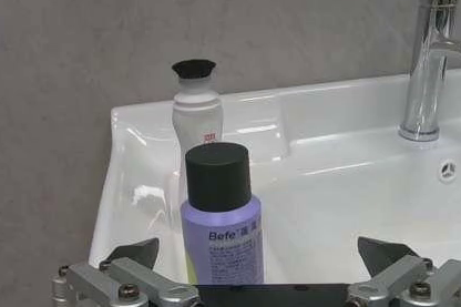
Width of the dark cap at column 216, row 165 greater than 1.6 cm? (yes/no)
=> Yes
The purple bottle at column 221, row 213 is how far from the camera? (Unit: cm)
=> 22.4
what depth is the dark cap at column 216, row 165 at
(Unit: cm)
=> 21.9
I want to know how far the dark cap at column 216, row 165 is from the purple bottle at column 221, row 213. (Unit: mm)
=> 25
